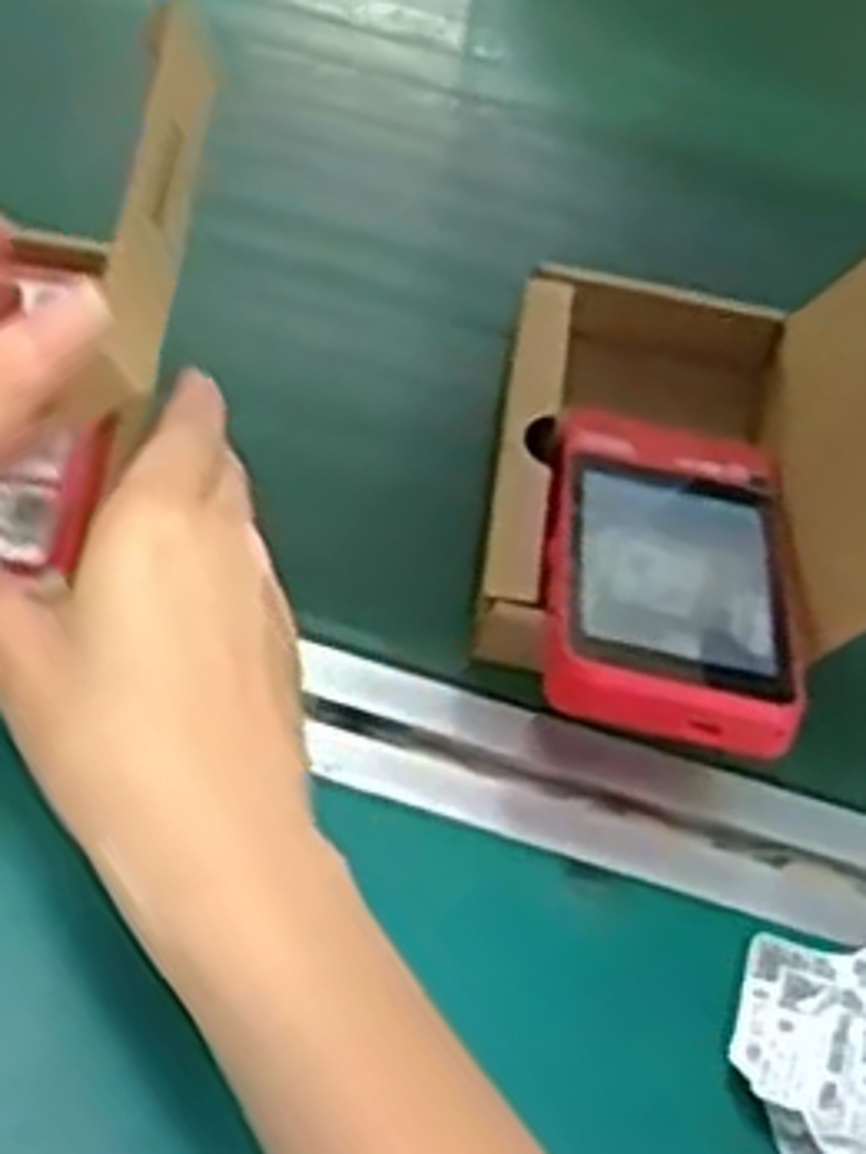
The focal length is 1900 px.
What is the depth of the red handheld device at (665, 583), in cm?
50.8
